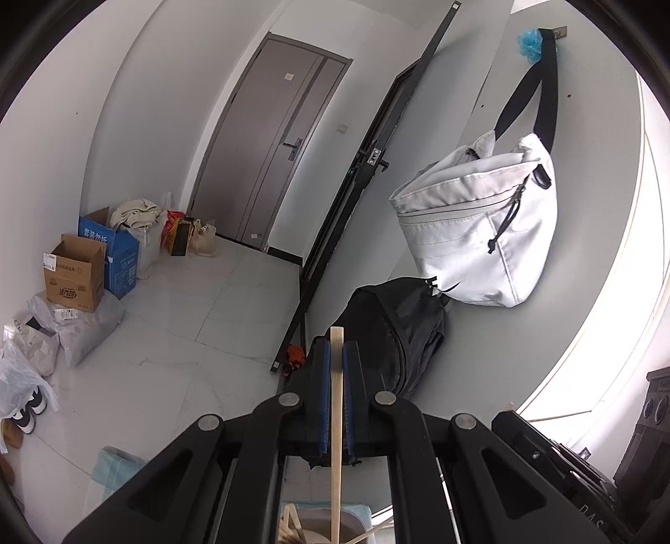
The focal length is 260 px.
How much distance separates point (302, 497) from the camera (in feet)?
2.02

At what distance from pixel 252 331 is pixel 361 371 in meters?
1.29

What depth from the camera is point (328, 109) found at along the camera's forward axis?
186.2 cm

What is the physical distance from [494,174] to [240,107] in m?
2.34

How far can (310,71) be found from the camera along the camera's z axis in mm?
1681

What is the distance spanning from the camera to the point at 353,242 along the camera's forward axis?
1.16 m

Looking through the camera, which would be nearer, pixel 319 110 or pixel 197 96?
pixel 197 96

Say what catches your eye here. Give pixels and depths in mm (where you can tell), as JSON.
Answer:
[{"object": "tiled floor", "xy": [176, 334], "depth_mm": 1002}, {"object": "wooden chopstick", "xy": [336, 440], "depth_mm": 106}, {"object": "grey cup", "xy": [348, 525]}]

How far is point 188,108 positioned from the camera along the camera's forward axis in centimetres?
127.0

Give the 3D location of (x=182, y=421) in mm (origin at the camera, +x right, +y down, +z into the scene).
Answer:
(-517, 462, 681)

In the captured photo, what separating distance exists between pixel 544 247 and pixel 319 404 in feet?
1.10

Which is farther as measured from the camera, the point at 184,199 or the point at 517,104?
the point at 184,199

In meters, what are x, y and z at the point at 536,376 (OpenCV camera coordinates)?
(0.261, 0.117, 0.242)

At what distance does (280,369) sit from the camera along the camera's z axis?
1.10 metres

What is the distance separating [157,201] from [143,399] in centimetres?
149.5

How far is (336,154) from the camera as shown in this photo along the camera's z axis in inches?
80.37

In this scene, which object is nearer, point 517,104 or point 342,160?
point 517,104

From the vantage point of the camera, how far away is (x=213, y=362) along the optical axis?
39.10 inches
